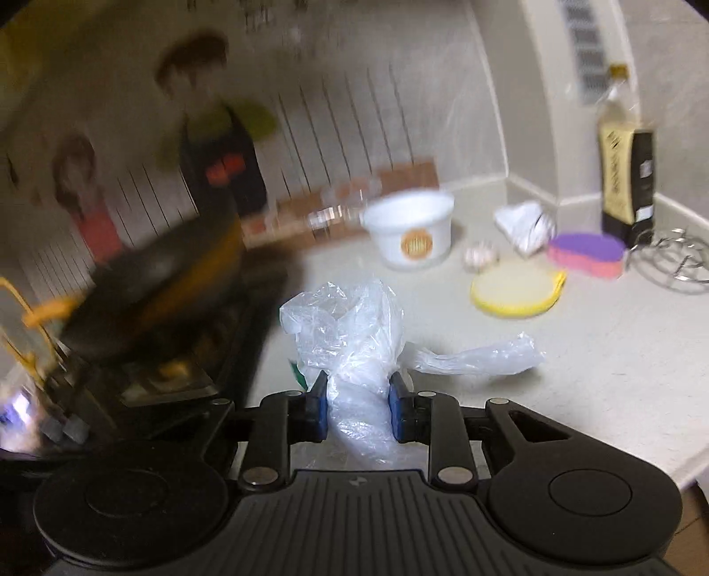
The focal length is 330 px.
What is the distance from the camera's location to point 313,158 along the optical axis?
1.852ft

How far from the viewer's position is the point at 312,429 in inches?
3.53

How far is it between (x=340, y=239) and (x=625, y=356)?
1.734ft

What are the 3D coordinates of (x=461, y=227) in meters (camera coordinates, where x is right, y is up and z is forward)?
(0.190, 0.116, 0.541)

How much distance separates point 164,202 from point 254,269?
0.253m

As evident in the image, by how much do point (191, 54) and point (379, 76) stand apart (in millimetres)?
362

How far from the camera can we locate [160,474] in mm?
47

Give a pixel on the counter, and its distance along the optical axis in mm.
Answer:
(598, 368), 240 mm

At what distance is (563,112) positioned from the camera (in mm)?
332

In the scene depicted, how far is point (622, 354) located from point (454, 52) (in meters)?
0.549

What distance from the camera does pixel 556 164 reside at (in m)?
0.376

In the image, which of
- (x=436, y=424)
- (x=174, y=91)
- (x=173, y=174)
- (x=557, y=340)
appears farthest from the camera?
(x=173, y=174)

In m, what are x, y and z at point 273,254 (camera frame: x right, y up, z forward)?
(-0.168, 0.082, 0.660)

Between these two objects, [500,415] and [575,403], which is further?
[575,403]

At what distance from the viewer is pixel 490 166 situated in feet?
1.857

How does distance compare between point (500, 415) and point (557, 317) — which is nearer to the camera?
point (500, 415)

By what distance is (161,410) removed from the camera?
0.352 metres

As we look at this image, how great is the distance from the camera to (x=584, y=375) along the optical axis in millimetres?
242
